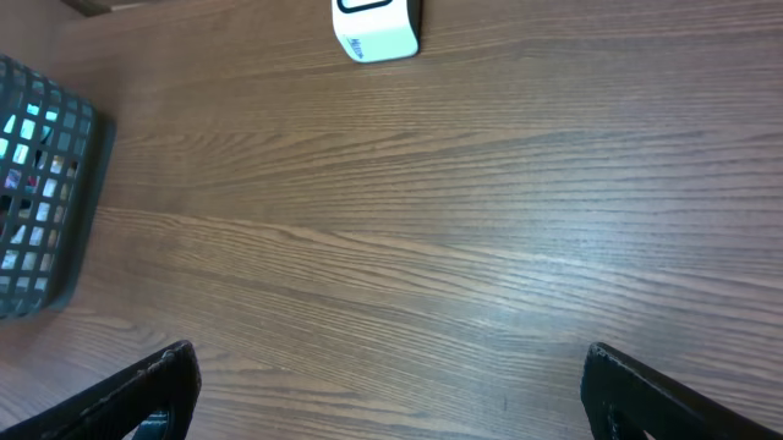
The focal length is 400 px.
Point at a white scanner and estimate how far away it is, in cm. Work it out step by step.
Location: (376, 25)
Edges: (335, 31), (417, 31)
Size in pixels = 417 - 335 = 82 px
Real size ≈ 9.2 cm
Distance = focal length × real size / size in pixels = 400 × 9.2 / 82 = 44.9 cm
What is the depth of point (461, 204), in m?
0.403
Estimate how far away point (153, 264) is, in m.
0.571
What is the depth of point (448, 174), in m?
0.415
